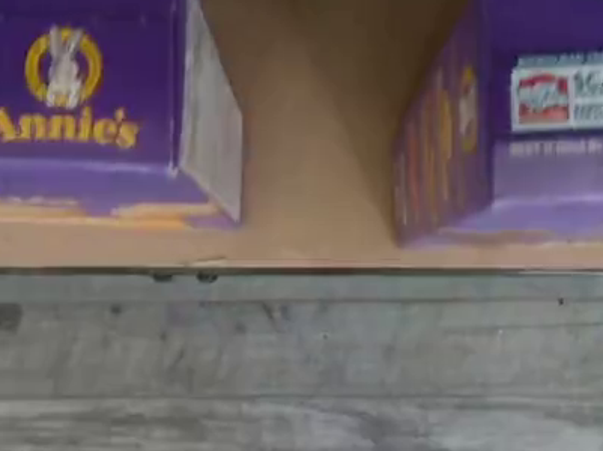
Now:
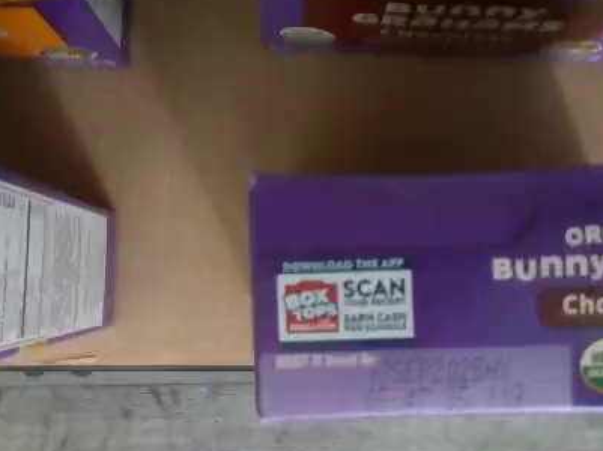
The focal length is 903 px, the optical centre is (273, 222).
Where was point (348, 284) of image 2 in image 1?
[578, 77]
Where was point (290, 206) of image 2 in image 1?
[523, 9]
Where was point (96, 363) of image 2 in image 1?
[225, 265]
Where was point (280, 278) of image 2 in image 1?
[515, 72]
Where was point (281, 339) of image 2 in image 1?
[514, 129]
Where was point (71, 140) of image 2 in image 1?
hidden
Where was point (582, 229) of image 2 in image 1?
out of view
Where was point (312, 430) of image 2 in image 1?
[417, 345]
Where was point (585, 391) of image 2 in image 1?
out of view
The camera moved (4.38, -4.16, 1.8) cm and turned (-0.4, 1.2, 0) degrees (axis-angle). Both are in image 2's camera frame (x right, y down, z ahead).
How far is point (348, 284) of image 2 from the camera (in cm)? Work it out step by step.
In image 1: (578, 77)
Lens distortion: small
With the camera's turn undone = (578, 77) rotated by (0.4, -1.2, 0) degrees = (557, 72)
Disparity in y = 72 − 284 = -212 px
Pixels from centre = 72 − 222 = -150 px
Depth = (focal length × move down − pixels from centre × move ahead) ÷ disparity = (903 × (-4.16) − (-150) × 1.8) ÷ (-212) = (-3756.48 − (-270)) ÷ (-212) = -3486.48 ÷ (-212) = 16.4 cm
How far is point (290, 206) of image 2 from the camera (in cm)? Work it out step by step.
In image 1: (523, 9)
Lens distortion: small
With the camera's turn undone = (523, 9) rotated by (0.4, -1.2, 0) degrees = (503, 4)
Disparity in x = 503 − 290 = 213 px
Pixels from centre = 503 − 273 = 230 px
Depth = (focal length × move right − pixels from centre × move ahead) ÷ disparity = (903 × 4.38 − 230 × 1.8) ÷ 213 = (3955.14 − 414) ÷ 213 = 3541.14 ÷ 213 = 16.6 cm
